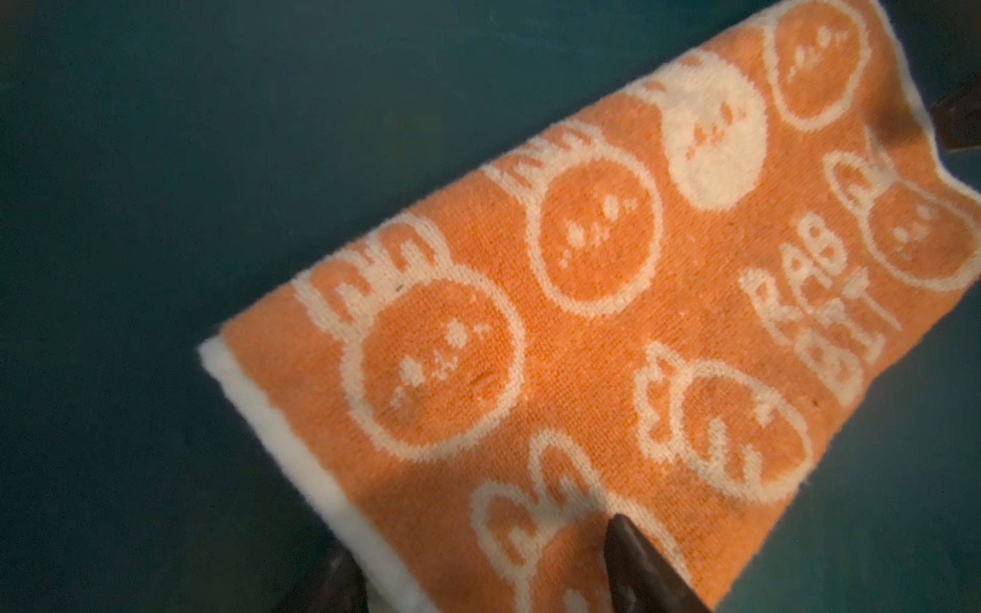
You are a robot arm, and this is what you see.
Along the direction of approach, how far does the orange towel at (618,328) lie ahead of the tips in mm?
29mm

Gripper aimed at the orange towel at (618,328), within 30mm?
no

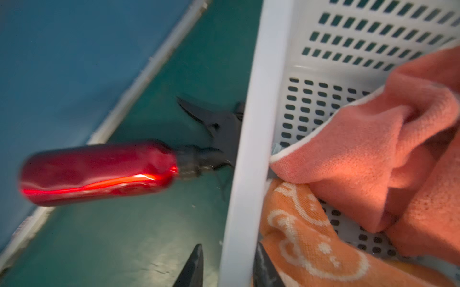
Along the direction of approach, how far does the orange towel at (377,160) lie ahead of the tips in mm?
29mm

